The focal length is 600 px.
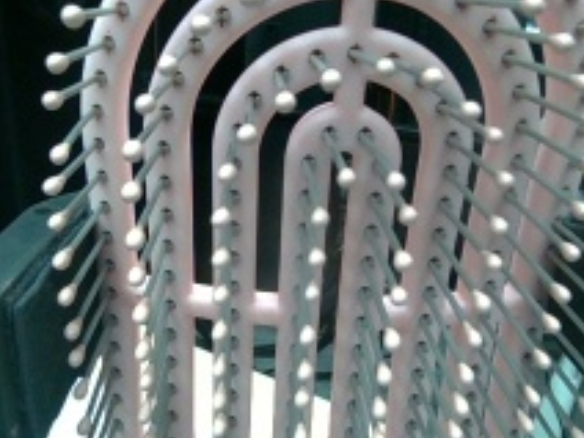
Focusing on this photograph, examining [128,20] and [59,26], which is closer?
[128,20]

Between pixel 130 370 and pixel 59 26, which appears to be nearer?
pixel 130 370

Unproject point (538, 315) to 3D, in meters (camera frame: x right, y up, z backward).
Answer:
(0.037, -0.015, -0.092)

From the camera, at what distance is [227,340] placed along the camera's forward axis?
97 mm

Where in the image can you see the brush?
(340, 241)

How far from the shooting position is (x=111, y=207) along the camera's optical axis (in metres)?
0.088

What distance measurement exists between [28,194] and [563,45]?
1.372 meters

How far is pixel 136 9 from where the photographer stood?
82 mm

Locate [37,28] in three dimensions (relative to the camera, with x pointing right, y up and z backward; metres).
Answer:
(-0.539, 0.402, -1.242)

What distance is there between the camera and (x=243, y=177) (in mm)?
90

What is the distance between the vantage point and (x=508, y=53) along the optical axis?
8.6 centimetres

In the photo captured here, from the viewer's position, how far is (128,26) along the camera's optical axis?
0.083 metres

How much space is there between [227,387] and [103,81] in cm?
5.3

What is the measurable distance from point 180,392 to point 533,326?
59mm

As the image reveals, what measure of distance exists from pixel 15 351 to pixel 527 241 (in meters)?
0.073

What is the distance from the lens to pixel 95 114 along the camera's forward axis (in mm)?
85

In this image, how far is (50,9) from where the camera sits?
125.3 cm

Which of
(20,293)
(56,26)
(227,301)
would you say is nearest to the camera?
(20,293)
